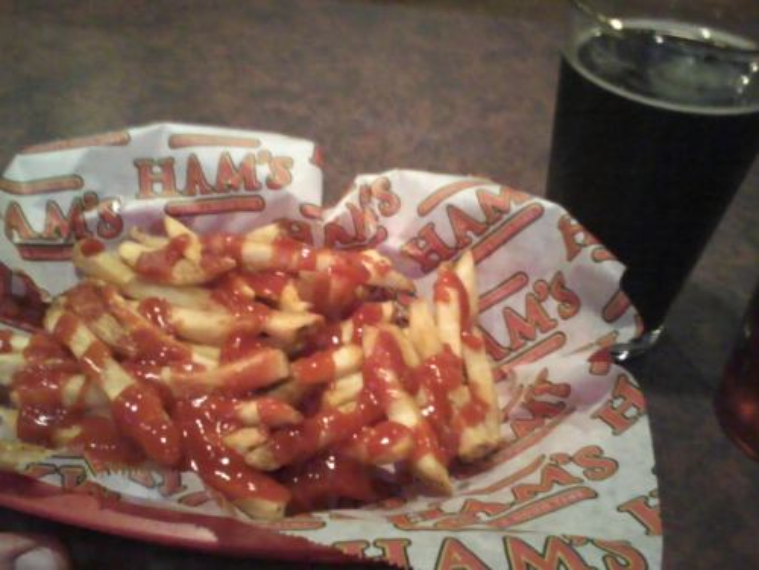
Please give distance of the single french fry located at [322, 262] from the point at [260, 377].
Options: 68 mm | 36 mm | 130 mm | 19 mm
Answer: 68 mm
Give me the direct distance from the point at [99, 212] to the point at [673, 392].
Options: 1300 mm | 283 mm | 132 mm | 606 mm
Answer: 283 mm
how far away is the single french fry located at [322, 262] from the camera in this shot
Options: 783 mm | 509 mm | 331 mm
Answer: 509 mm
Is the distance from the camera to the point at [673, 392] smaller than the distance from the camera to the point at [260, 377]?
Options: No | Yes
Answer: No
Does the gap between the lens and the point at [463, 397] exceed 340 mm?
Options: No | Yes
Answer: Yes
What's the camera depth reading for the point at [99, 212]?
Options: 556 mm | 1171 mm
Answer: 556 mm
